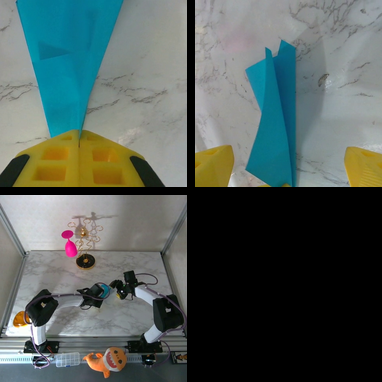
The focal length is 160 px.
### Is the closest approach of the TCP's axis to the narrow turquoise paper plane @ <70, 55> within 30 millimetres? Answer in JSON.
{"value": false}

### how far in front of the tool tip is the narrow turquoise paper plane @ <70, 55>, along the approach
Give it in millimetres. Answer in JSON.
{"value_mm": 37}

